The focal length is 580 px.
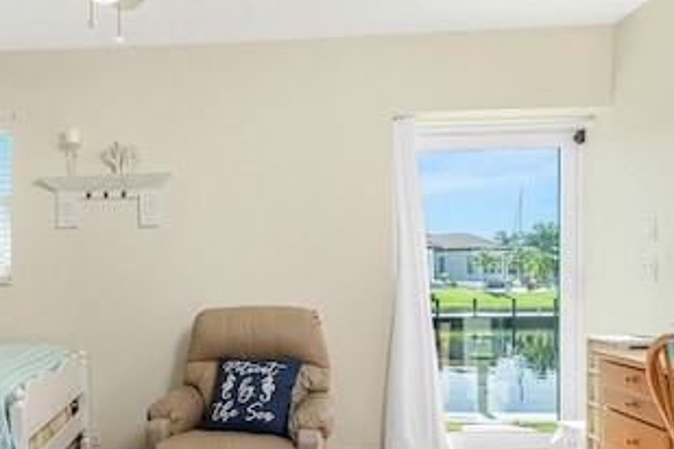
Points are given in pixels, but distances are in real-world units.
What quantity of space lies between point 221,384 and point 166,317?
28.2 inches

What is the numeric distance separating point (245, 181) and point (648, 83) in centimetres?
216

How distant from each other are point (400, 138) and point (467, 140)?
1.75ft

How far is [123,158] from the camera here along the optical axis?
3364mm

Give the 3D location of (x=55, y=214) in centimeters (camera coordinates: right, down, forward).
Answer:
(-172, -7, 330)

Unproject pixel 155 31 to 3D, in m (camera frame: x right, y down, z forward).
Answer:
(-1.05, -1.09, 3.27)

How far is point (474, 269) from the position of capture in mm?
4020

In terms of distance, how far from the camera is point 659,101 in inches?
137

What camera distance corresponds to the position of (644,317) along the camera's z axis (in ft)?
11.4

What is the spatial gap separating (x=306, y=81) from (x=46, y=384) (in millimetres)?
2266

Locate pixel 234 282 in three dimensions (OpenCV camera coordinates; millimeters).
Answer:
(-635, 353, 3459)

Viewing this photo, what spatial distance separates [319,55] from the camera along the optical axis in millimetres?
3631

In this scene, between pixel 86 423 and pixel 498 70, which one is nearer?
pixel 86 423

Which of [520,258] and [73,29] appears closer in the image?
[73,29]

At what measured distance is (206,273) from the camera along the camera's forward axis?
344 centimetres

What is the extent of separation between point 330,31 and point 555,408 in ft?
9.05

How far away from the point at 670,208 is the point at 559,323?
1.01 meters

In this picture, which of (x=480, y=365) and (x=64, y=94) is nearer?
(x=64, y=94)

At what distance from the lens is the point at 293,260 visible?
3.53 m

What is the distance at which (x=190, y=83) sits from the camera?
138 inches

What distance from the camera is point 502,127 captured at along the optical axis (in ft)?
13.2
